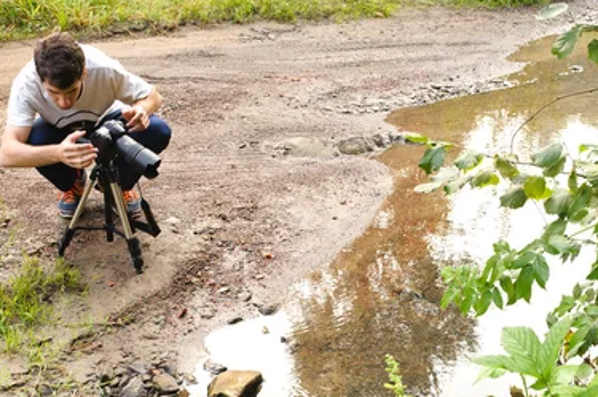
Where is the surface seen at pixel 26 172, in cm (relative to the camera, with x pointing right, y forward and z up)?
(-182, 481, 17)

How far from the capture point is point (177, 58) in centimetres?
683

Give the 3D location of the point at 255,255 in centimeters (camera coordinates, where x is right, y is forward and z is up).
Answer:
(-24, 394, -32)

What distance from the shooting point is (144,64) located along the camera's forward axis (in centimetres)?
661

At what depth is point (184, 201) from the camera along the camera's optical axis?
4454mm

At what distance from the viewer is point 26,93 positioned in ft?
11.6

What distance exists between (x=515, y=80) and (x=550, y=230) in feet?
17.0

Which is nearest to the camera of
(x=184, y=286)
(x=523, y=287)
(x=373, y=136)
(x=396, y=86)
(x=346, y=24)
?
(x=523, y=287)

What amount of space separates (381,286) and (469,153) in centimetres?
183

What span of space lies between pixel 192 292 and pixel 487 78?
4.19 metres

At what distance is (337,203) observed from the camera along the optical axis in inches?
176

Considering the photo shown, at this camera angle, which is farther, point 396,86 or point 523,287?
point 396,86

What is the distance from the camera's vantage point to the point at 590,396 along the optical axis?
1.15 metres

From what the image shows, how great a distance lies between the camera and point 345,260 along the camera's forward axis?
12.7 feet

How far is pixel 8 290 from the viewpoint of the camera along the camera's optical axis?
349 centimetres

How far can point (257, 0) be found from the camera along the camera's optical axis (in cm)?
798

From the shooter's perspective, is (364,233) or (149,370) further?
(364,233)

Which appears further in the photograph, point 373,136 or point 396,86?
point 396,86

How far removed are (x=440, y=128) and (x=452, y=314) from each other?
101 inches

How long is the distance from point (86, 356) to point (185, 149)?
7.52 feet

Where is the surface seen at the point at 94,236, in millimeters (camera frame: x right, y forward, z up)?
(-1146, 4007, -217)

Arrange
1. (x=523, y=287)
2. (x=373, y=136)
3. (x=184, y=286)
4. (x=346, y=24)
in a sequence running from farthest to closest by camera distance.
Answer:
(x=346, y=24) → (x=373, y=136) → (x=184, y=286) → (x=523, y=287)

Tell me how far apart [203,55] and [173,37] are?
0.63 meters
